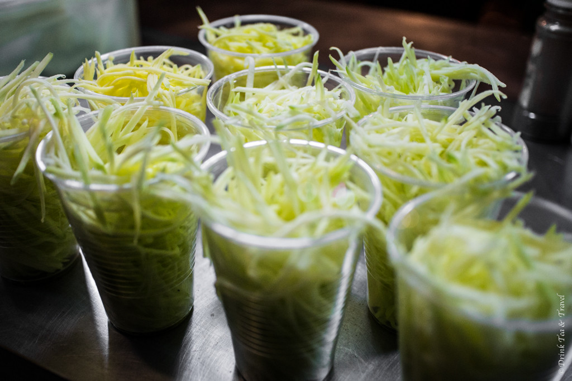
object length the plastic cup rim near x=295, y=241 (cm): 9
